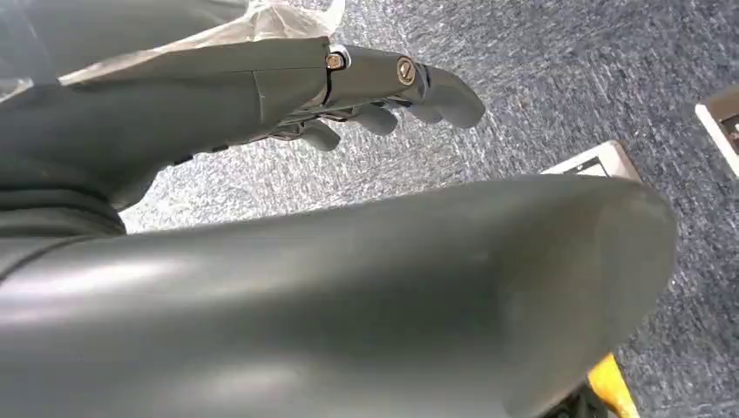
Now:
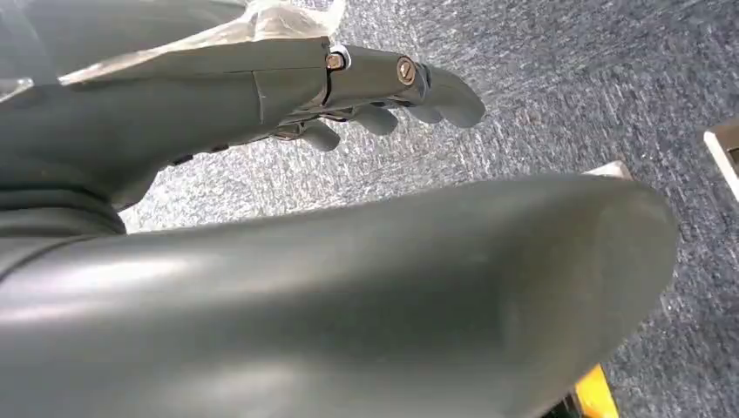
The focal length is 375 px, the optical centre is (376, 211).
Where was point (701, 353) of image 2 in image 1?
[708, 326]
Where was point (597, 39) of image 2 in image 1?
[583, 22]
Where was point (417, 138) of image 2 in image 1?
[412, 132]
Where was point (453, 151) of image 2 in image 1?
[448, 142]
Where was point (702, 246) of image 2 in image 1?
[701, 219]
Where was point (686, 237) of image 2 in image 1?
[684, 210]
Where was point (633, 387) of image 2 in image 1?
[642, 365]
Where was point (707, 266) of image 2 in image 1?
[707, 238]
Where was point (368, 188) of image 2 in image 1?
[367, 185]
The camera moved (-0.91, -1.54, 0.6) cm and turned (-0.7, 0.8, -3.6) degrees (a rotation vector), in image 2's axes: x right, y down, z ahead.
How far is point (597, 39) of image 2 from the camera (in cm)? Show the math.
In image 1: (583, 22)
Lens distortion: small
Corrected for the turn = (583, 22) rotated by (0.7, -0.8, 3.6) degrees = (589, 31)
Shift in x = 589 − 597 = -8 px, too small to triangulate
Estimated depth ≈ 52.8 cm
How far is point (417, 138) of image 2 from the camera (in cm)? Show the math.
In image 1: (412, 132)
Lens distortion: small
Corrected for the turn = (412, 132) rotated by (0.7, -0.8, 3.6) degrees = (412, 130)
Shift in y = 130 − 138 = -8 px, too small to triangulate
Estimated depth ≈ 63.3 cm
